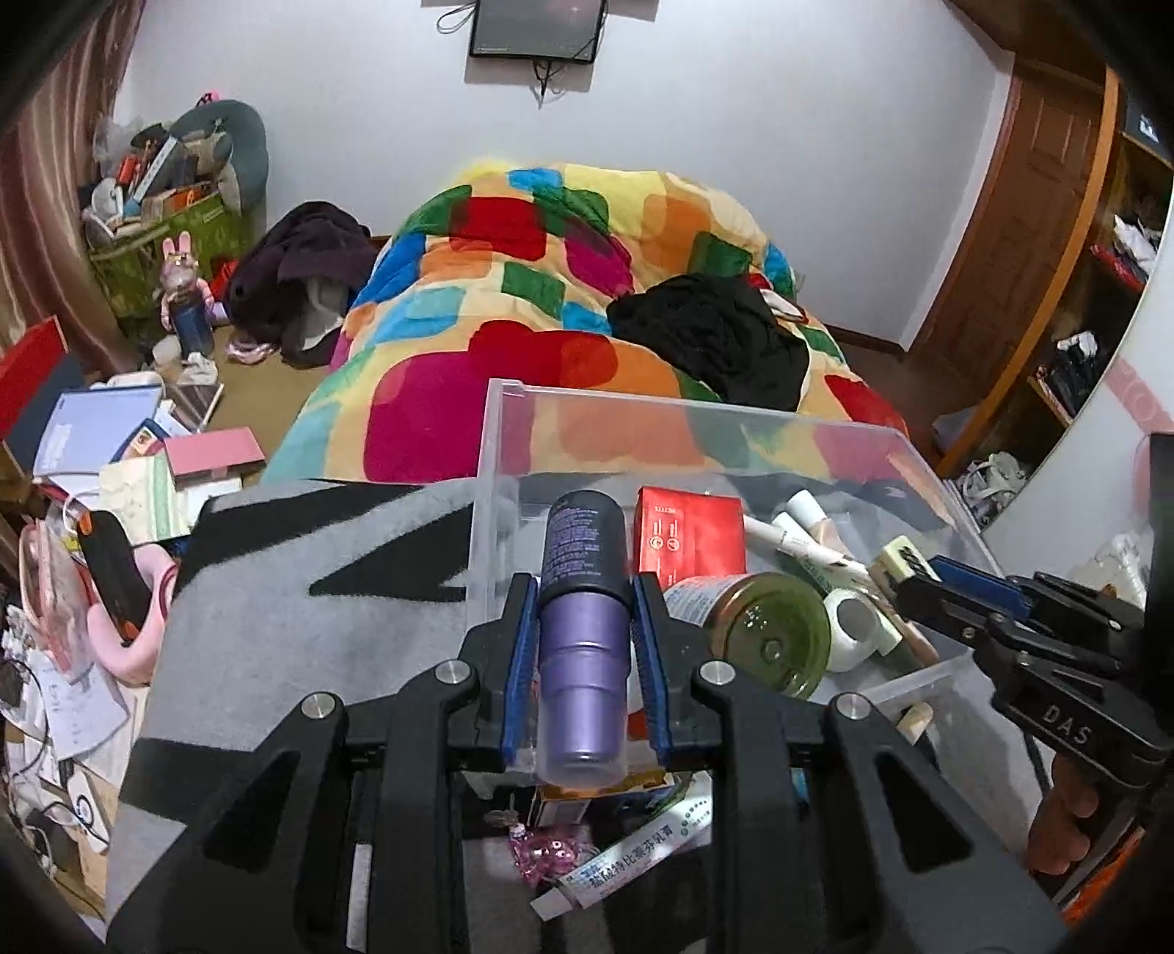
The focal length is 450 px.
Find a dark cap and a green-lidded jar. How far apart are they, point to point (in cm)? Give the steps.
Dark cap: at (586, 547), depth ≈ 11.9 cm
Green-lidded jar: at (771, 641), depth ≈ 10.4 cm
Difference in the image plane ≈ 5.3 cm
Depth difference = 11.9 - 10.4 = 1.5 cm
Total distance = √(difference in the image plane² + depth difference²) = √(5.3² + 1.5²) = 5.5 cm
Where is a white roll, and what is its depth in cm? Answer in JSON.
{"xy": [851, 627], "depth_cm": 19.2}
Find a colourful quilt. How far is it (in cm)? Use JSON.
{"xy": [557, 309], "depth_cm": 62.7}
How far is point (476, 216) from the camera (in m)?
0.626
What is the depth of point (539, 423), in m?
0.215
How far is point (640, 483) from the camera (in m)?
0.246
